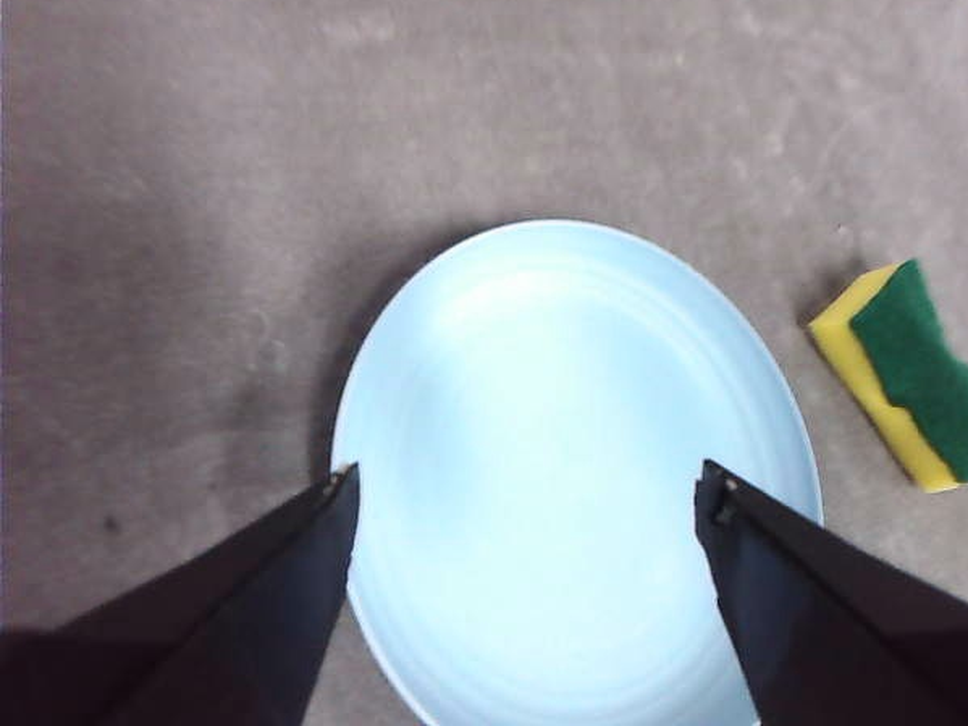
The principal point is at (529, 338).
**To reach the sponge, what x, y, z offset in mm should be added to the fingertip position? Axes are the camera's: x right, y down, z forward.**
(199, 11, 223)

